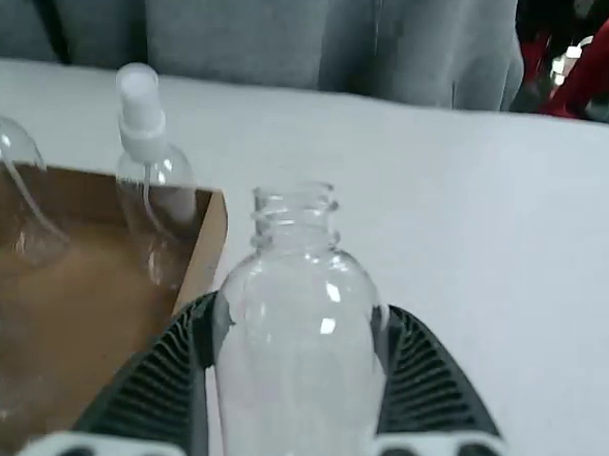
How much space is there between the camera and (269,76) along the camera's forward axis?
54.4 centimetres

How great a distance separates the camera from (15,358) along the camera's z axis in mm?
293

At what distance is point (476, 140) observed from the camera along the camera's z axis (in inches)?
19.33

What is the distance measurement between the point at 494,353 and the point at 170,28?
1.475 ft

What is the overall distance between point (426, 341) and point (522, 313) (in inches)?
11.78

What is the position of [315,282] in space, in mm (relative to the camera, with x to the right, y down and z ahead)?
(3, 14, 118)

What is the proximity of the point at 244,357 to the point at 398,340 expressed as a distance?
3.8 centimetres

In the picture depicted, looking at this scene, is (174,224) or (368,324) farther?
(174,224)

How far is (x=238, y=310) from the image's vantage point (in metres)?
0.12

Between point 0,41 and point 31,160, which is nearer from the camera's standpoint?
point 31,160

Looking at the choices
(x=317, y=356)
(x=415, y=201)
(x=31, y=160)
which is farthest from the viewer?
(x=415, y=201)

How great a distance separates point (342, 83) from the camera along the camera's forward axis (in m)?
0.58

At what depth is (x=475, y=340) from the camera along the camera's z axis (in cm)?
34.9

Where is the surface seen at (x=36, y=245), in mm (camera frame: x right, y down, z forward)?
(-189, 12, 330)

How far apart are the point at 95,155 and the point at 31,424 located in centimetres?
25.6

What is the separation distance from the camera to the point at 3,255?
331 millimetres

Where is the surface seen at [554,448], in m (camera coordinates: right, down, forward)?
(0.166, 0.146, 0.308)

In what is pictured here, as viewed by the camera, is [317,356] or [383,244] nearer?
[317,356]

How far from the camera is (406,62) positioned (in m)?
0.54

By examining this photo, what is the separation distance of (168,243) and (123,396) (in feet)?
0.76

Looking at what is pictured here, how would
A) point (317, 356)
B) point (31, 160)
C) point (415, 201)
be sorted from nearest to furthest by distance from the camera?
point (317, 356) → point (31, 160) → point (415, 201)

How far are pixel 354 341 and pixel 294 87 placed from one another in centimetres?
47.7

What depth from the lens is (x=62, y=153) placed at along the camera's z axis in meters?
0.44
